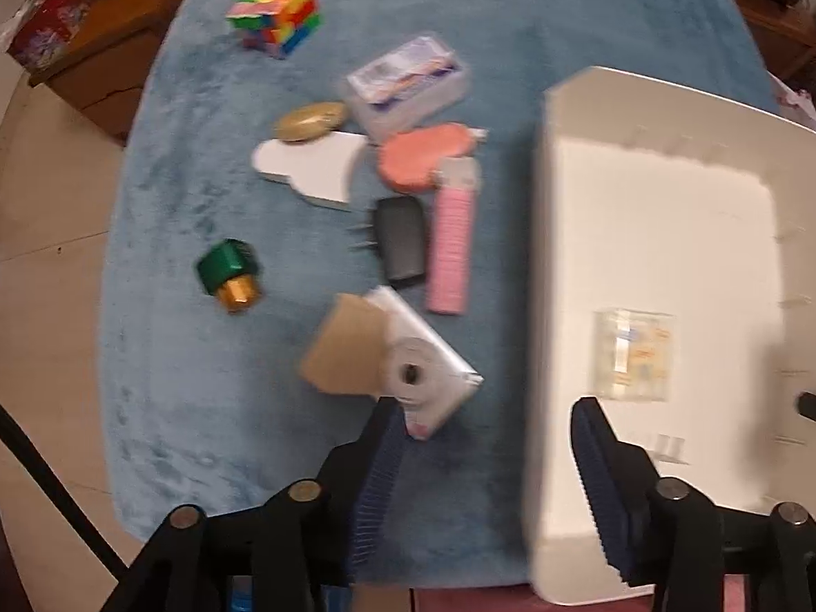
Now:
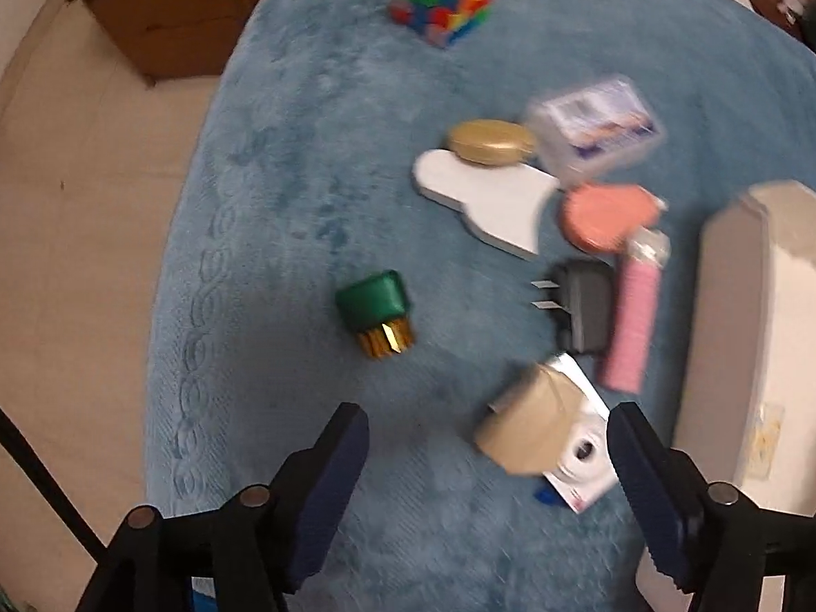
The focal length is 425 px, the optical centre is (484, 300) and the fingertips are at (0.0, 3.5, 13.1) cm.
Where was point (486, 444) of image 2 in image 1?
[303, 369]
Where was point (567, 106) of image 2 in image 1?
[367, 73]
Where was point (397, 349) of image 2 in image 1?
[244, 303]
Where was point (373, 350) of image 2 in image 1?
[226, 306]
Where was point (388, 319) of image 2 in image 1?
[230, 278]
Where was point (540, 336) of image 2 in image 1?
[368, 275]
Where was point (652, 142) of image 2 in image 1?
[455, 80]
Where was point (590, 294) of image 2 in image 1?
[399, 227]
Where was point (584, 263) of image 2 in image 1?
[390, 201]
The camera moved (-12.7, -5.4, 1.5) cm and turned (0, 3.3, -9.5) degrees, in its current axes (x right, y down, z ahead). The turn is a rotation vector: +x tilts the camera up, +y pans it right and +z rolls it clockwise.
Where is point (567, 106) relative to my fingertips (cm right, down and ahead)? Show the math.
Same point in image 1: (367, 73)
Lens distortion: too large to triangulate
Depth ≈ 25.4 cm
Right of the camera ≈ 5.5 cm
Down from the camera ≈ -12.7 cm
From the fingertips = (right, down, depth) − fingertips = (5.5, -12.7, 25.4) − (0.0, 3.5, 13.1) = (5.5, -16.2, 12.3) cm
Between the fingers? no
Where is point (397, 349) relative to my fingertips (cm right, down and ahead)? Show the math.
Same point in image 1: (244, 303)
Lens distortion: too large to triangulate
Depth ≈ 22.4 cm
Right of the camera = (x − centre x) × depth ÷ focal length = (397 − 484) × 22.4 ÷ 425 = -4.6 cm
Down from the camera = (y − centre y) × depth ÷ focal length = (349 − 300) × 22.4 ÷ 425 = 2.6 cm
From the fingertips = (right, down, depth) − fingertips = (-4.6, 2.6, 22.4) − (0.0, 3.5, 13.1) = (-4.6, -0.9, 9.3) cm
Between the fingers? no
